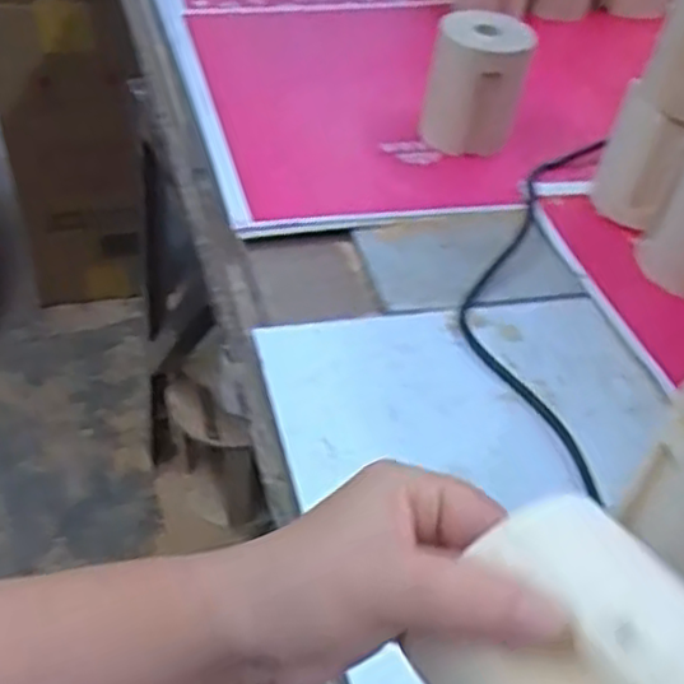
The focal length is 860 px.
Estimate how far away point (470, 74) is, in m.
0.717
